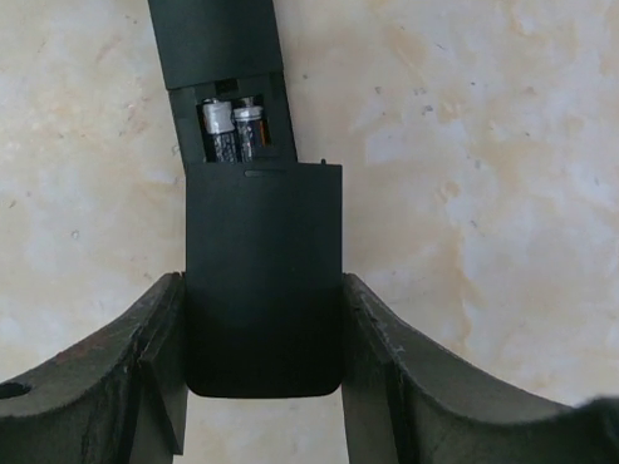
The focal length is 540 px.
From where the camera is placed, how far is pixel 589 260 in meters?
0.220

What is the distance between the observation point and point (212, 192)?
12.3cm

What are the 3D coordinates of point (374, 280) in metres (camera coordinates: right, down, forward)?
(0.024, 0.018, 0.205)

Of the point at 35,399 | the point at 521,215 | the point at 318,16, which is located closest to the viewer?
the point at 35,399

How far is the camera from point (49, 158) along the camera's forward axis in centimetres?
17.4

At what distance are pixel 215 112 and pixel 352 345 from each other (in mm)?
86

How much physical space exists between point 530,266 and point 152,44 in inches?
6.35

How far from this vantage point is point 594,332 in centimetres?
22.8

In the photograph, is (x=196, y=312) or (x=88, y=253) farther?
(x=88, y=253)

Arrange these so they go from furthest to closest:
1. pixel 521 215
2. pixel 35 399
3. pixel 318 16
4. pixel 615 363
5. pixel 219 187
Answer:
pixel 615 363 → pixel 521 215 → pixel 318 16 → pixel 219 187 → pixel 35 399

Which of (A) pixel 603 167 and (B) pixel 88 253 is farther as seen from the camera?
(A) pixel 603 167

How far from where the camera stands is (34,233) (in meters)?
0.180

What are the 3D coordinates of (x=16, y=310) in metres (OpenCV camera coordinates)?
(-0.103, 0.027, 0.185)

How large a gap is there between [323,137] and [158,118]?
0.056 m

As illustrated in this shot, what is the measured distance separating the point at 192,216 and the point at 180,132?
0.056 meters

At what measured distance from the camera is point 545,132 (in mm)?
203

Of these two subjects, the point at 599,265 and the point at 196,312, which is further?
the point at 599,265

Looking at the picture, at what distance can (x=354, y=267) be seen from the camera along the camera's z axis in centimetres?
20.3

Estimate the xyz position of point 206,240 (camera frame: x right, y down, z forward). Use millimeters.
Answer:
(-24, 2, 125)

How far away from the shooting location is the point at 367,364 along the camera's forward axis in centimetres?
10.7

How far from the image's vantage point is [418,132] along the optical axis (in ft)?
0.639

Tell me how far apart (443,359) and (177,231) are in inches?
4.74
